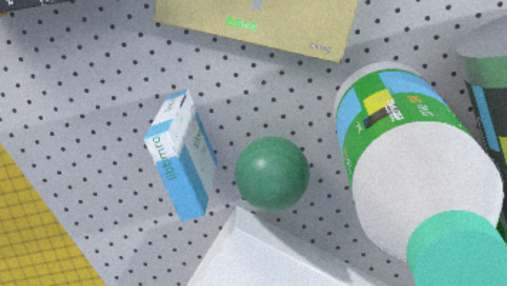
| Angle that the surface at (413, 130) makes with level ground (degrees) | 89 |
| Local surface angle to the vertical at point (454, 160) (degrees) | 24 |
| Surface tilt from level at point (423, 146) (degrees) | 66 |
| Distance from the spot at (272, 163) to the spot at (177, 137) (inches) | 2.1 |
